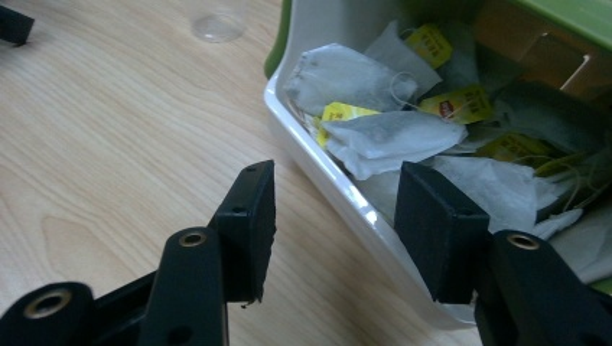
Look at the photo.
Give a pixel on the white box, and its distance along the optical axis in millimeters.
(318, 154), 134 mm
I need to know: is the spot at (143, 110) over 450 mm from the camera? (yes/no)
No.
